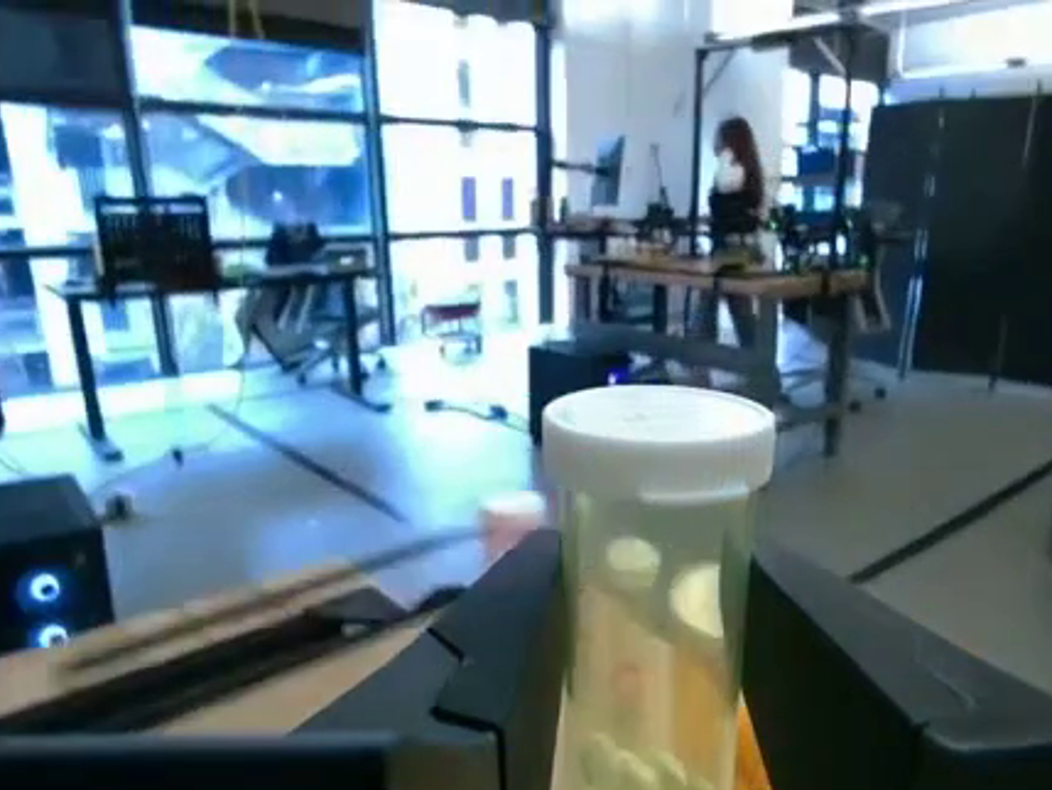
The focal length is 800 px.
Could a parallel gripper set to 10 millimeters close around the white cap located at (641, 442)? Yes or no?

no

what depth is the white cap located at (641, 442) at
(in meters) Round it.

about 0.09 meters

